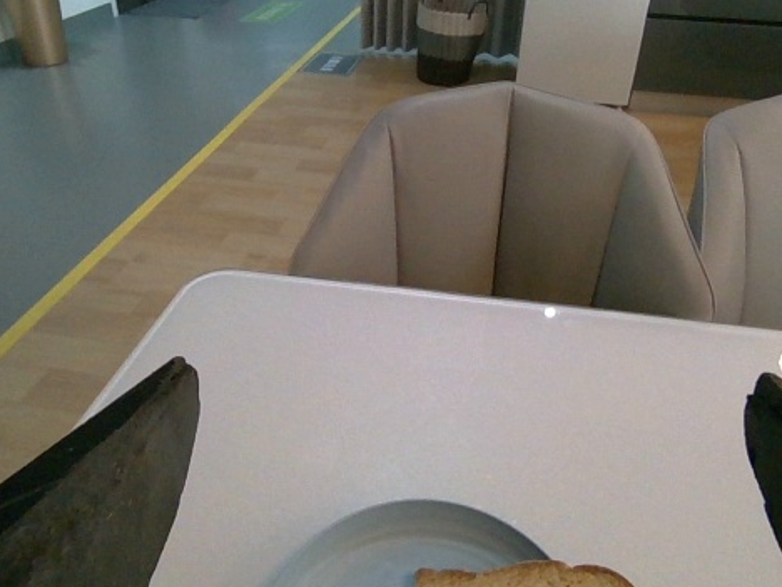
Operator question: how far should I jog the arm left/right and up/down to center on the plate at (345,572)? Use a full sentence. Aligning the claw with the plate at (345,572) in the gripper's own frame takes 51 millimetres left and 338 millimetres down.
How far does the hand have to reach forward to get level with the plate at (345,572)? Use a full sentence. To be level with the plate at (345,572), the gripper must still advance 196 millimetres.
